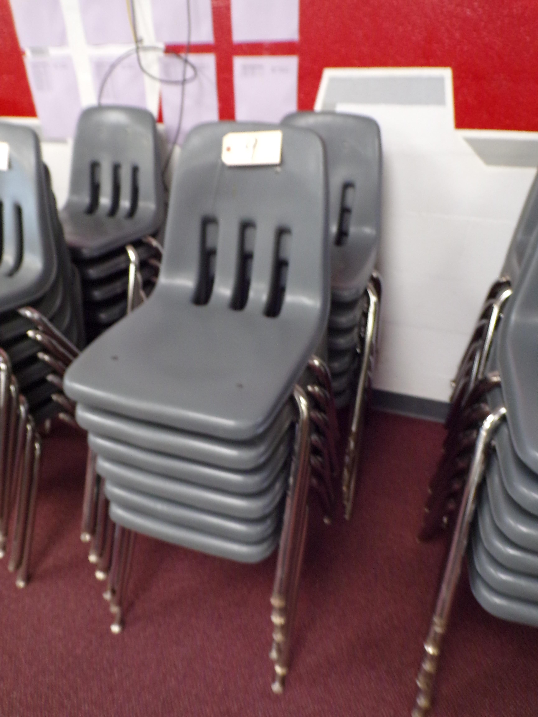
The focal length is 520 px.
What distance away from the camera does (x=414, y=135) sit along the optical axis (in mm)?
1452

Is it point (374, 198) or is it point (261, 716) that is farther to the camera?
point (374, 198)

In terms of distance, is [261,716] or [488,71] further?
[488,71]

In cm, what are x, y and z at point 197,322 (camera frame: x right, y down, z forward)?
(-15, -8, 108)

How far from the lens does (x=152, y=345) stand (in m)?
0.99

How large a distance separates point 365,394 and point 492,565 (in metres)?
0.66

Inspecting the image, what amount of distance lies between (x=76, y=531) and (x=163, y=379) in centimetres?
79

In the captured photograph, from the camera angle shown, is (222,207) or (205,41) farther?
(205,41)

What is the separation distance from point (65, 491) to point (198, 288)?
2.67 feet

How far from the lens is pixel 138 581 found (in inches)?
51.2

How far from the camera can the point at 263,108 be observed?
1579 millimetres

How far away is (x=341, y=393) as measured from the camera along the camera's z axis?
1.31 metres

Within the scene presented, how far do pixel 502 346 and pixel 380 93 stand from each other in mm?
862

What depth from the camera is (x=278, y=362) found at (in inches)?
36.9

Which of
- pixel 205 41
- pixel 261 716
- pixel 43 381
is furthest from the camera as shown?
pixel 205 41

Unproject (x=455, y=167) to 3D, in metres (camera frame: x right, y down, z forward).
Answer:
(0.52, -0.54, 1.45)

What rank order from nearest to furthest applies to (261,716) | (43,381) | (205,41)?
(261,716) < (43,381) < (205,41)

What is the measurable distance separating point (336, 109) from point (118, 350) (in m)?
1.01

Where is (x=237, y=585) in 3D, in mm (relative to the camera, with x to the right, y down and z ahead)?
(-79, 567, 1289)

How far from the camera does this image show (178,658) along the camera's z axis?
3.73ft

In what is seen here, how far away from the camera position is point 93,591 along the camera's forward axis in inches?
50.3

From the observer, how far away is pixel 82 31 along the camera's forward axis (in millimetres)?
1669

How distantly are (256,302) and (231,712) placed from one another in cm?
84
